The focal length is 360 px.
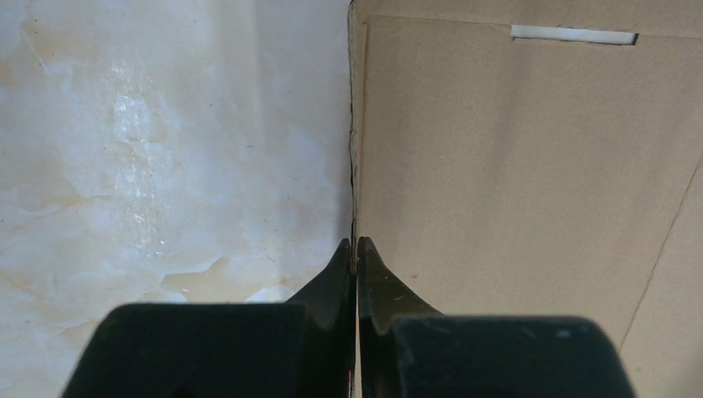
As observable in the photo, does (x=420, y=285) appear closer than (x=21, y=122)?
No

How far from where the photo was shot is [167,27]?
122 millimetres

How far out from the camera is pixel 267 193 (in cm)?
15.1

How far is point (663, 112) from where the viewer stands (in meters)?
0.165

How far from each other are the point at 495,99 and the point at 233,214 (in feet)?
0.403

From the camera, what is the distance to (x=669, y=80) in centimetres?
15.9

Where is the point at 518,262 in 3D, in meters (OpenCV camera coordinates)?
(0.087, 0.034, 0.192)

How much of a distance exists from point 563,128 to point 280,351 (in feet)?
0.566

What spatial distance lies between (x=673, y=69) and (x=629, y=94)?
0.066 ft

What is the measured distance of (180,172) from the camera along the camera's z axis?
14.2 cm

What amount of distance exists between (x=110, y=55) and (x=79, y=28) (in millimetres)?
11

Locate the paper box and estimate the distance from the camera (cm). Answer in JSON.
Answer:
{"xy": [514, 166], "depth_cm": 16.8}

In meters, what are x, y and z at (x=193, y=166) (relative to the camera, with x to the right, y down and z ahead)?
(-0.065, -0.013, 0.142)

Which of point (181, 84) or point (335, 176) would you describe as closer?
point (181, 84)

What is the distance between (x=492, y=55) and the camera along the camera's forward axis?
0.481 ft

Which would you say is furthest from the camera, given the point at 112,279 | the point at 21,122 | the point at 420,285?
the point at 420,285

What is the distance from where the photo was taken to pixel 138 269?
0.154 m

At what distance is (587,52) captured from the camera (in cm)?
15.1
